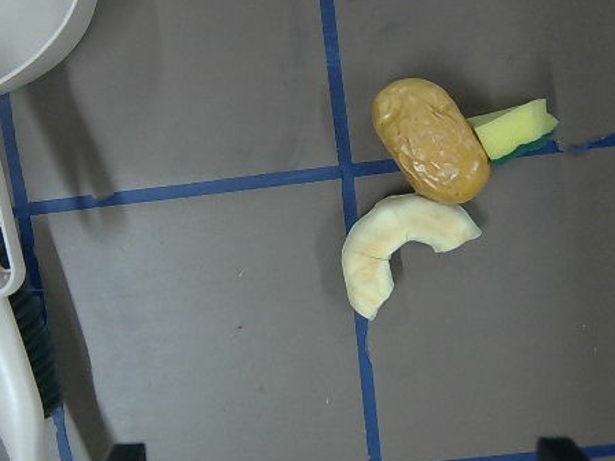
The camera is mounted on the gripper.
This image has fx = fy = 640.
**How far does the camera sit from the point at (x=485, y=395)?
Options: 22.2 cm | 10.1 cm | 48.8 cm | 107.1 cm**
48.8 cm

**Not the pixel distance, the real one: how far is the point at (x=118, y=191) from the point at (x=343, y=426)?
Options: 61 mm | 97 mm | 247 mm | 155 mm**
247 mm

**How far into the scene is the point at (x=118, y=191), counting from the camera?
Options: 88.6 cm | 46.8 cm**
46.8 cm

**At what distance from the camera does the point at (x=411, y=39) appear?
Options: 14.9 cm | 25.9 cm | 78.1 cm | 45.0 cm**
45.0 cm

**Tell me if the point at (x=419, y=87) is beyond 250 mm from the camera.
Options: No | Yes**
Yes

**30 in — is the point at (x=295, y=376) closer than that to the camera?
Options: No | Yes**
Yes

